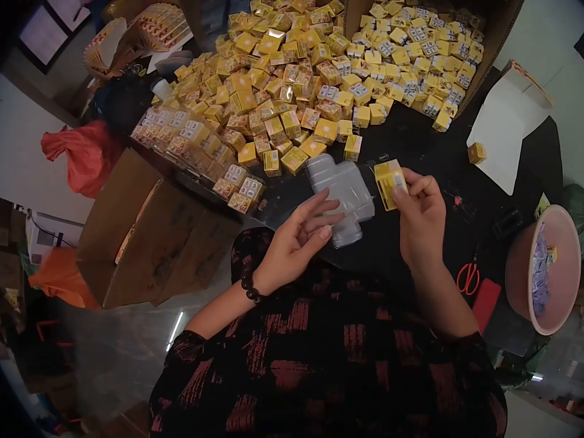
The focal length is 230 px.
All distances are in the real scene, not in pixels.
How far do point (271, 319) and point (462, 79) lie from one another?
0.73 meters

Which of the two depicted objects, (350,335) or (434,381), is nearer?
(434,381)

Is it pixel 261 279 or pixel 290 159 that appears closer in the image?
pixel 261 279

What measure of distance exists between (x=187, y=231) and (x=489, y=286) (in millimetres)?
924

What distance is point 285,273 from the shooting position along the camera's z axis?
0.29 metres

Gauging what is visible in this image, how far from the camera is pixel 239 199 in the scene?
489 millimetres

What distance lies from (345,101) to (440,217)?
359 millimetres

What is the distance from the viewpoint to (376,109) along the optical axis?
48.8 centimetres

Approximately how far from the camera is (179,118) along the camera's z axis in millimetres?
396

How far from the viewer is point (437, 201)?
0.24 meters

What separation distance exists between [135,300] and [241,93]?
2.313 ft

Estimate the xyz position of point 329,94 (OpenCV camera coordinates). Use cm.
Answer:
(8.4, -29.7, 47.2)

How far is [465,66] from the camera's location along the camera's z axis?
1.224ft

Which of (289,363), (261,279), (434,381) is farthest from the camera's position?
(261,279)

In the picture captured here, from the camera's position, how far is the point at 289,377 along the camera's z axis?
0.679ft

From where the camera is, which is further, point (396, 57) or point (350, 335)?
point (396, 57)

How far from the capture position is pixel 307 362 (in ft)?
0.72

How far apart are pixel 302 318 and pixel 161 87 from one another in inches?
31.06

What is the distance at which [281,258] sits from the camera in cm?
29.5

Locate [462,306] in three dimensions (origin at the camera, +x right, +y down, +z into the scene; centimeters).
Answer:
(25.1, 13.4, 24.6)

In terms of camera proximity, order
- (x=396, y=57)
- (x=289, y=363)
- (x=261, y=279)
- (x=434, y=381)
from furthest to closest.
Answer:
(x=396, y=57) → (x=261, y=279) → (x=289, y=363) → (x=434, y=381)

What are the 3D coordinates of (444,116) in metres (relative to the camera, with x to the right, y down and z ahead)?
(0.403, -0.277, 0.452)

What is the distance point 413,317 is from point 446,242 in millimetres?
296
